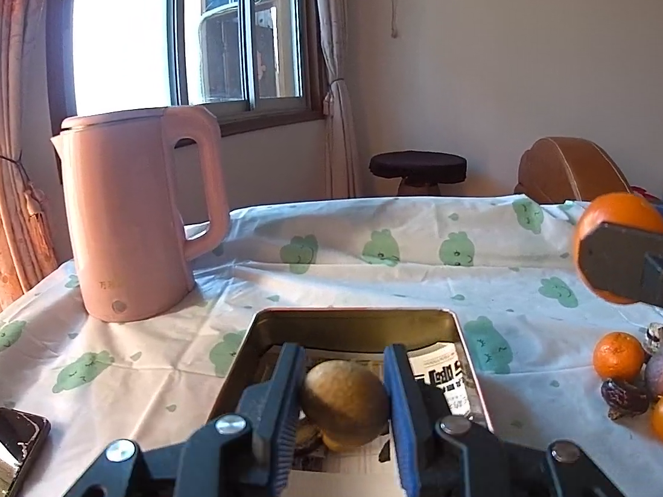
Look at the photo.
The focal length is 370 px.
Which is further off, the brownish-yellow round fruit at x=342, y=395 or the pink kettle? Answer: The pink kettle
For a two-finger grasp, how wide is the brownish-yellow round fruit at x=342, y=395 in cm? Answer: Approximately 2.2 cm
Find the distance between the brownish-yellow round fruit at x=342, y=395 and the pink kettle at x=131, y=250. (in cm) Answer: Approximately 31.5 cm
